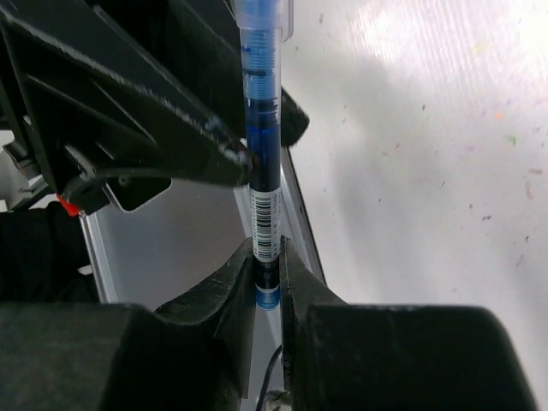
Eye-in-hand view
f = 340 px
How far from the camera would you say point <414, 150> is? A rough figure will do.
approx. 32 centimetres
What's the depth of point <414, 56> in this frame? A rough figure will do.
approx. 31 centimetres
From this vantage point, how far off is point <229, 235>? A rough figure will do.
approx. 49 centimetres
Would point <481, 230> be farther from the viewpoint than point <90, 133>?
yes
How far back from the lens is point <374, 116>? A rough figure will do.
approx. 34 centimetres
What distance separates point <104, 219> from the camera? A rough figure will do.
approx. 70 centimetres
